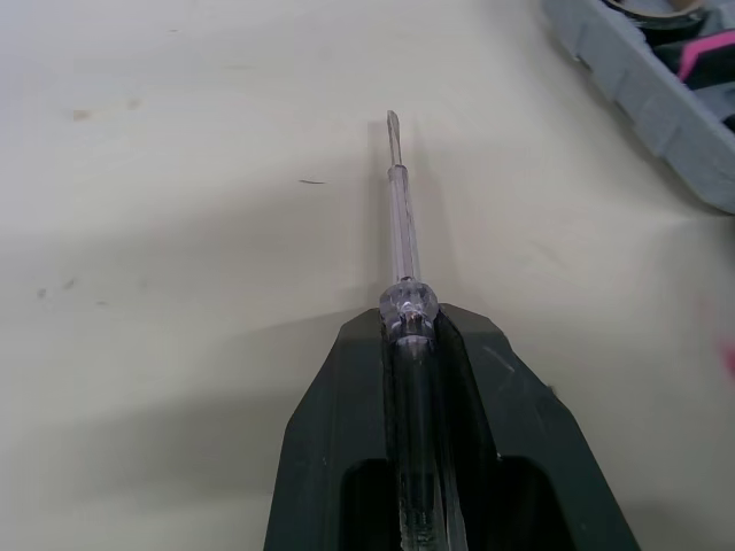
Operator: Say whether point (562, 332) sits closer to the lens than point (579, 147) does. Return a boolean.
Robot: True
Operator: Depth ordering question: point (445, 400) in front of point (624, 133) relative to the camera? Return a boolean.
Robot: True
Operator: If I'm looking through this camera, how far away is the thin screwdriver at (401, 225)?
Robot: 11.6 centimetres
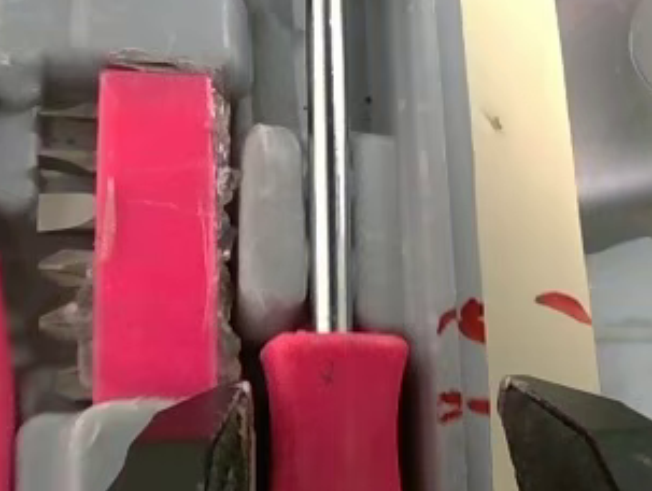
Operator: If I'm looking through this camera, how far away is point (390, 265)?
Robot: 11.9 centimetres
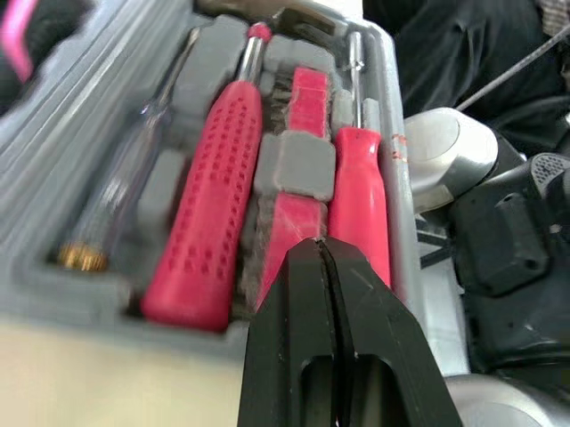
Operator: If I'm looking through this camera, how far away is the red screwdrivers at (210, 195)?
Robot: 10.7 centimetres
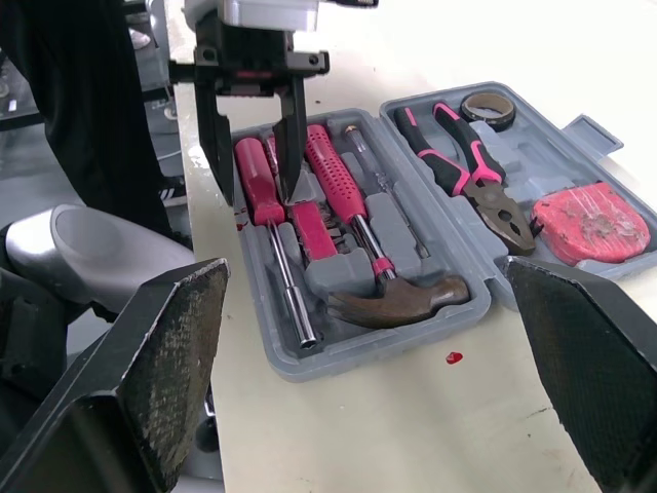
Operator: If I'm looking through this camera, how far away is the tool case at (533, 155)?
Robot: 29.5 centimetres
